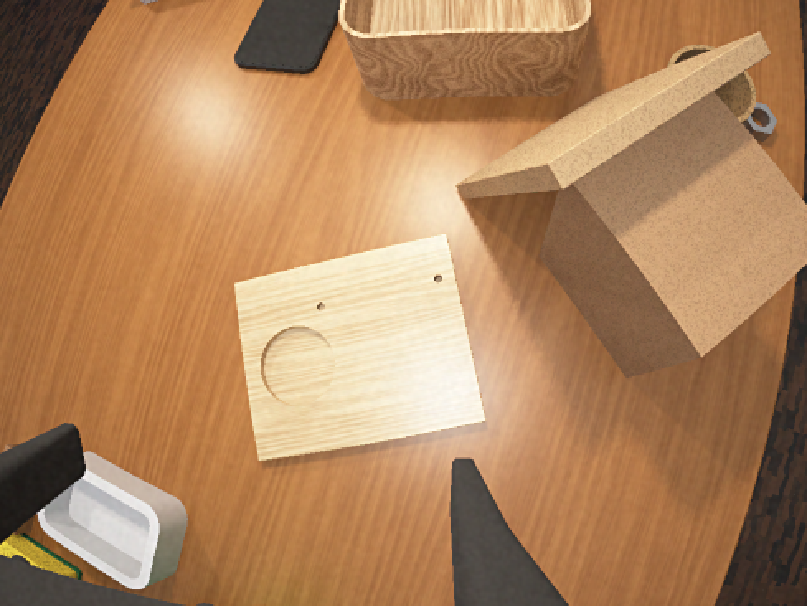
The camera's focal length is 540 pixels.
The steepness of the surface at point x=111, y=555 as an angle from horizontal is 87 deg.
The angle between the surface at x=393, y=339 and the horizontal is 0 deg.
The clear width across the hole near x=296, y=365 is 51 millimeters.
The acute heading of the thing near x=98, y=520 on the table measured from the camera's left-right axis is 18 deg.
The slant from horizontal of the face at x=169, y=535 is 90 deg.
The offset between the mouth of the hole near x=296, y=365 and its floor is 6 millimeters.
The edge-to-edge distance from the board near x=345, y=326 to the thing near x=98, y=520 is 73 millimeters.
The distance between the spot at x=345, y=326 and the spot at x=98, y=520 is 243 millimeters.
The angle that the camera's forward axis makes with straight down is 15 deg.
